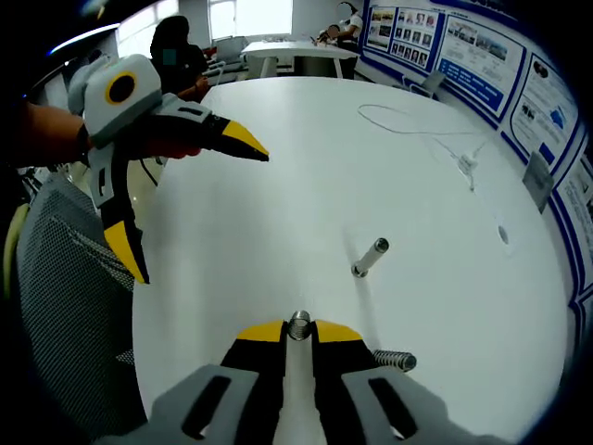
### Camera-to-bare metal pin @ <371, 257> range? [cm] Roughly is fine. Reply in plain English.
The bare metal pin @ <371, 257> has a depth from the camera of 15 cm.

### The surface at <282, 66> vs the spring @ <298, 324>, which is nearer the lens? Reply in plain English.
Between the surface at <282, 66> and the spring @ <298, 324>, the one closer to the camera is the spring @ <298, 324>.

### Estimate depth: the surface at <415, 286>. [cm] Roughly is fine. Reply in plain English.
The surface at <415, 286> lies at roughly 18 cm from the camera.

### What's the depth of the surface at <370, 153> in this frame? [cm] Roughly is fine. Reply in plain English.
From the lens, the surface at <370, 153> is about 29 cm away.

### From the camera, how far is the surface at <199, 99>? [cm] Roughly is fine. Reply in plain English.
In this image, the depth of the surface at <199, 99> is roughly 79 cm.

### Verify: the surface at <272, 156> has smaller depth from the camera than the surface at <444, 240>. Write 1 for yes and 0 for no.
0

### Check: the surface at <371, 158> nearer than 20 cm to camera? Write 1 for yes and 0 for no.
0

